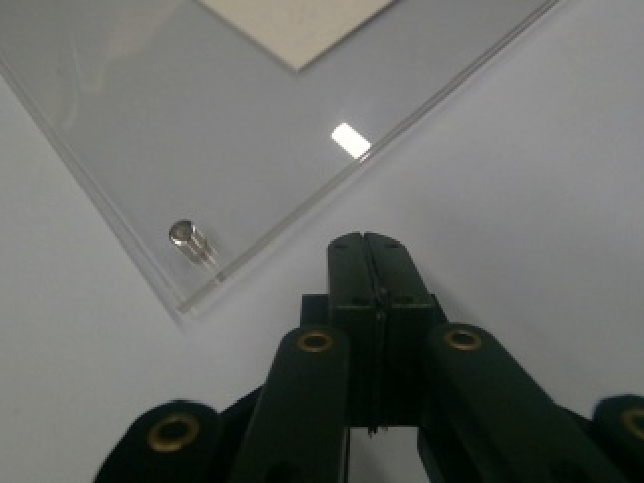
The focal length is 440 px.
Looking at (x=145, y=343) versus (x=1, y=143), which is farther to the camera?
(x=1, y=143)

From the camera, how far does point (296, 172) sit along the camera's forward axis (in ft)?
0.550

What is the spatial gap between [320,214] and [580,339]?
0.090 metres

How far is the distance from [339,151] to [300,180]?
1.9cm

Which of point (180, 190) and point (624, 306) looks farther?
point (180, 190)

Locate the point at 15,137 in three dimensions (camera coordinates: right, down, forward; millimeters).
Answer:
(-140, -47, 199)

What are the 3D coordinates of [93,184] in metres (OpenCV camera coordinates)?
(-0.094, -0.024, 0.180)

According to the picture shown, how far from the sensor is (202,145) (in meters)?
0.181

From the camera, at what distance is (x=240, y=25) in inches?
8.18

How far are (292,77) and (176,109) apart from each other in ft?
0.174

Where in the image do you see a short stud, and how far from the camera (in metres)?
(186,240), 0.159 metres

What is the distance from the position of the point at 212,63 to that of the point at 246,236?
94 millimetres

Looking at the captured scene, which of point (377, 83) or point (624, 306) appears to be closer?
point (624, 306)

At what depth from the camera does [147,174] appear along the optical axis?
178 mm

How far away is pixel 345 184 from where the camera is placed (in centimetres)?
16.2

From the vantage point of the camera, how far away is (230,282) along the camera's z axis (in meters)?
0.151

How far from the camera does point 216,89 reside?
0.194m

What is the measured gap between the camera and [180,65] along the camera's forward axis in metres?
0.204
